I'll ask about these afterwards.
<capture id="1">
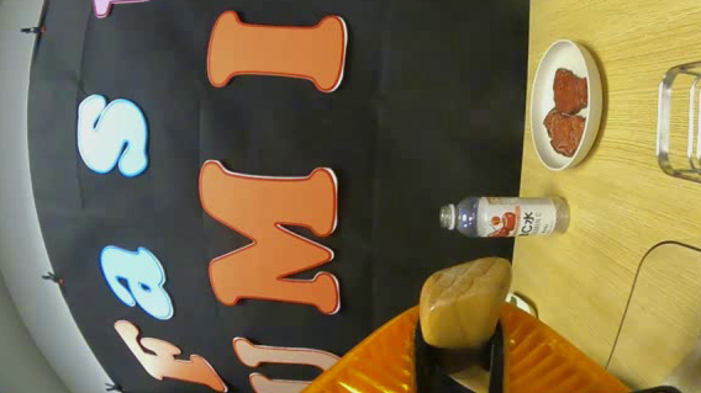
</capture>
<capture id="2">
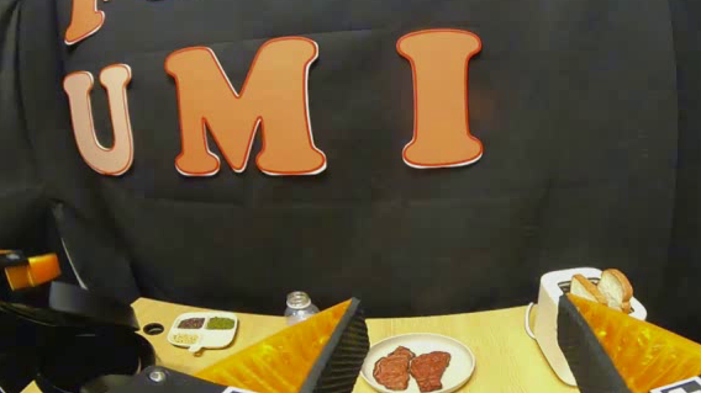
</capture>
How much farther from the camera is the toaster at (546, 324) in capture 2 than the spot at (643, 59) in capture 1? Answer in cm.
27.3 cm.
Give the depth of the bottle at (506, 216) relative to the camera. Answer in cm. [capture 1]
52.6 cm.
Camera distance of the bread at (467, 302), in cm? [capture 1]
10.9 cm.
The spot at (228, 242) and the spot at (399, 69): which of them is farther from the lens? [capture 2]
The spot at (228, 242).
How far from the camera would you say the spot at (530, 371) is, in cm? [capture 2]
58.5 cm.
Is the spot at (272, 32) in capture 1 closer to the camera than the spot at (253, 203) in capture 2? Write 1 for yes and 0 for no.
1
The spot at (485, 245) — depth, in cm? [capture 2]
83.1 cm.
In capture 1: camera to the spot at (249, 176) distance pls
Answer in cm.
81.9 cm.
